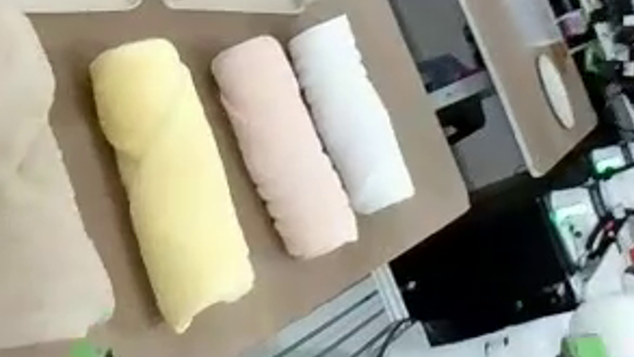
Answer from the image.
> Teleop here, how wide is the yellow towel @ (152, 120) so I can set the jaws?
7.6 cm
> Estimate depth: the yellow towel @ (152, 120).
57.2 cm
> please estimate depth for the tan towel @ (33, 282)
40.8 cm
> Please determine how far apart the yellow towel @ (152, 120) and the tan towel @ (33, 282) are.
19.2 cm
